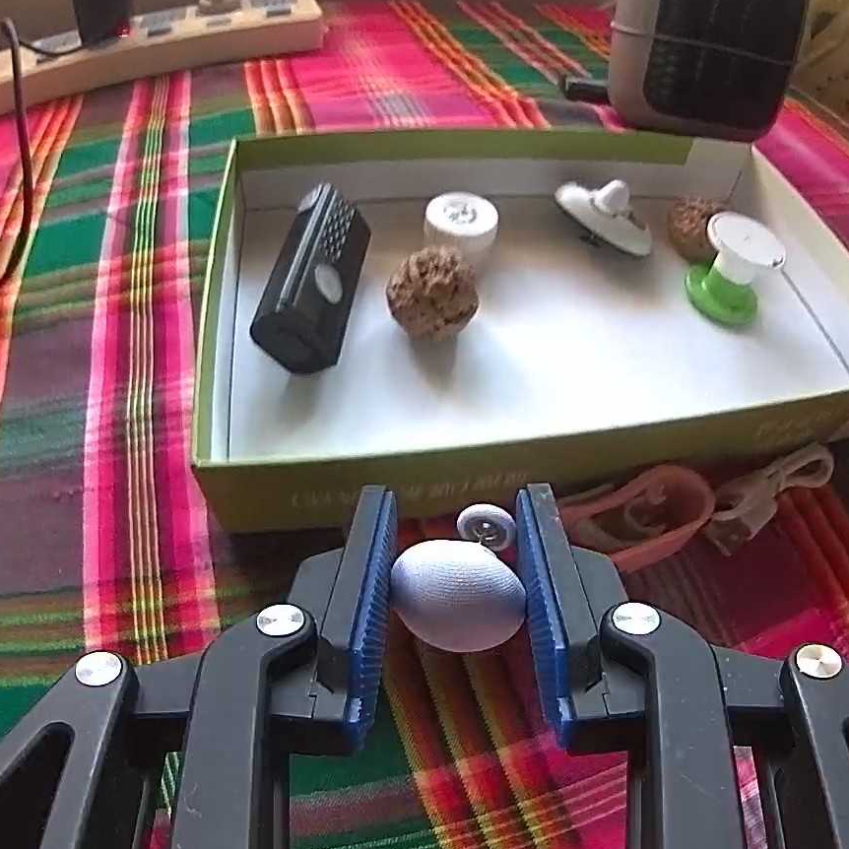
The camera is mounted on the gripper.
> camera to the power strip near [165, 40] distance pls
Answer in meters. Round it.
0.33 meters
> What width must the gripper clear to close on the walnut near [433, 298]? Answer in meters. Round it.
0.03 meters
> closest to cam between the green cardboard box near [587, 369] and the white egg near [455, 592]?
the white egg
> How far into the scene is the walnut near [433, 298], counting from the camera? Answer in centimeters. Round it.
19 centimeters
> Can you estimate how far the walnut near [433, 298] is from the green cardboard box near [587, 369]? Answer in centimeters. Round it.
6 centimeters
